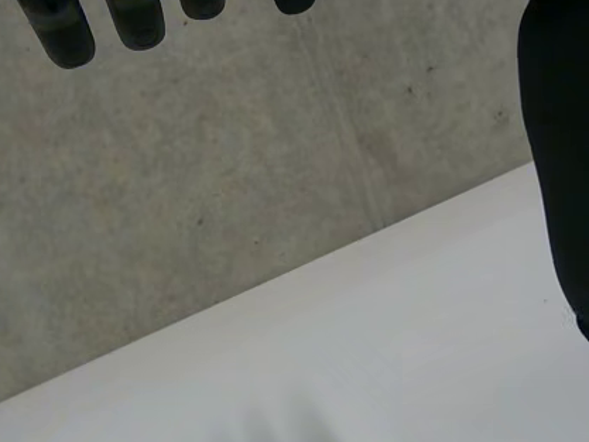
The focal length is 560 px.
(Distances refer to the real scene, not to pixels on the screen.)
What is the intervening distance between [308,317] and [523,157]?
1.320 feet

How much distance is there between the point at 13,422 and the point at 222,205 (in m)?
0.32

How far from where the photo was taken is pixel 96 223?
0.64 m

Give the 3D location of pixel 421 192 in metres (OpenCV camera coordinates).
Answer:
(0.168, -0.037, 0.727)

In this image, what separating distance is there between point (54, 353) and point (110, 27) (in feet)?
1.24

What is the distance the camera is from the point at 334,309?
1.830 feet

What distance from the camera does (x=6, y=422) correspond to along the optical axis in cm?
57.0

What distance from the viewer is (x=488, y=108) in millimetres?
736

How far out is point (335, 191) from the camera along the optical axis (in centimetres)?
70.1

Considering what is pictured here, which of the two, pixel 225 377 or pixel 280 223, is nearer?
pixel 225 377

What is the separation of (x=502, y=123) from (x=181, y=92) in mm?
424

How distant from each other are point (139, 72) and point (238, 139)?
5.25 inches

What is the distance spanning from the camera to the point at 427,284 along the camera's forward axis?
21.19 inches

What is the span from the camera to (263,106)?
2.194 ft

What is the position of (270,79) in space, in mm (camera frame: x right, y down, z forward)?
(-28, -170, 667)

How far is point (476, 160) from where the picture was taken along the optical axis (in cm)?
74.0

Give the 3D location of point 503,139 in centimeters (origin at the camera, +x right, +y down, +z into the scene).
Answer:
(28.5, -11.2, 74.6)

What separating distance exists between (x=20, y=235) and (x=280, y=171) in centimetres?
30.3

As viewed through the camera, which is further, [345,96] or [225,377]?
[345,96]

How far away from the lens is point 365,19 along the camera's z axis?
26.94 inches
